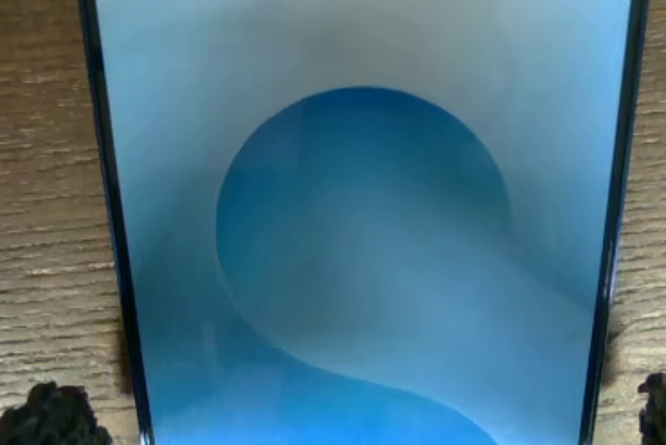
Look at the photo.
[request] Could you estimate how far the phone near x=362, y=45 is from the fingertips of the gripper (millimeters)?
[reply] 59 mm.
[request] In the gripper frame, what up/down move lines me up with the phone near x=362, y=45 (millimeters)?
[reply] 57 mm up.
